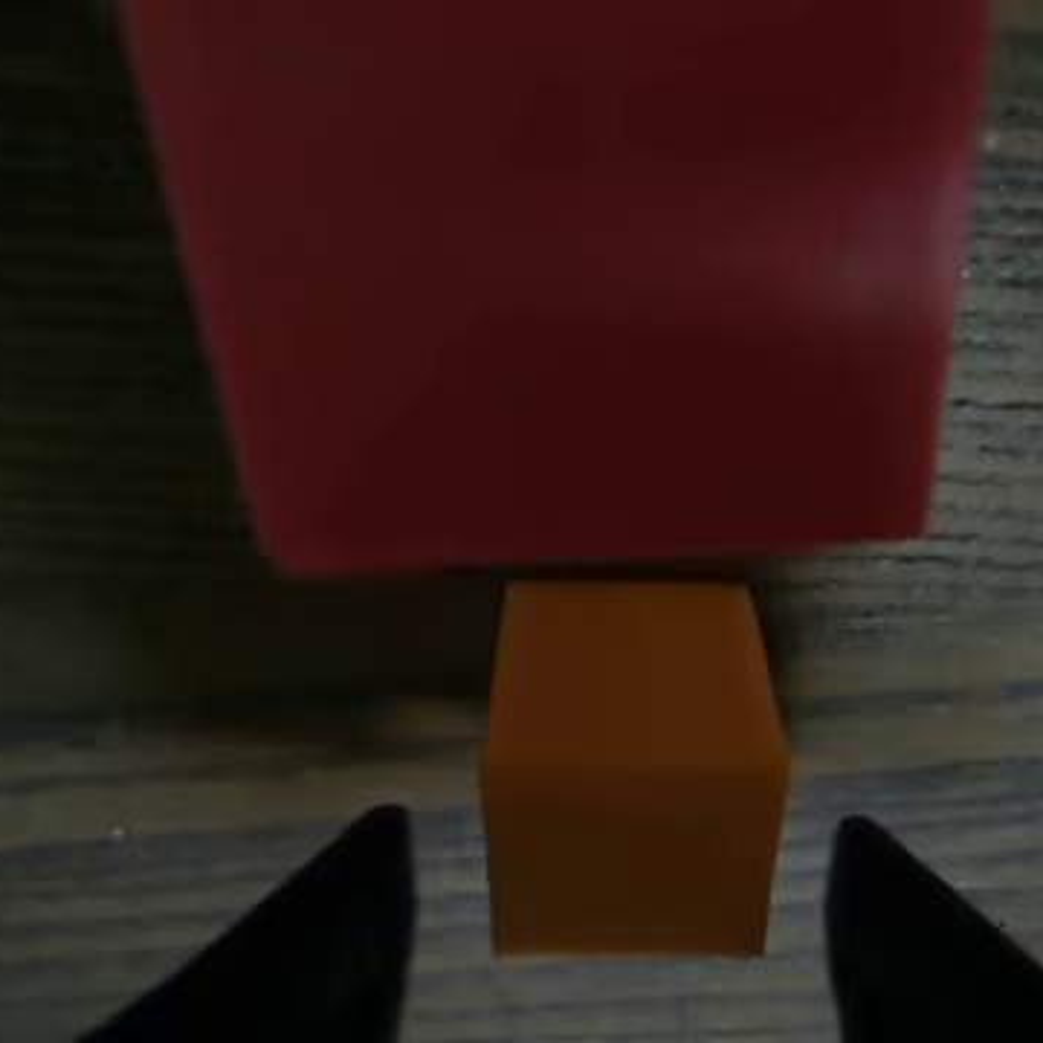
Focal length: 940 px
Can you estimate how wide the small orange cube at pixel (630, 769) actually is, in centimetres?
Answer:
2.5 centimetres
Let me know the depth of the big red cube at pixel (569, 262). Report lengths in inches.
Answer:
2.4 inches
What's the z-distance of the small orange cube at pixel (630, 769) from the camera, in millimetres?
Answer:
76 millimetres
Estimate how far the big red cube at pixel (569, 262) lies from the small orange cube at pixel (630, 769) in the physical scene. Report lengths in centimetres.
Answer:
4.0 centimetres
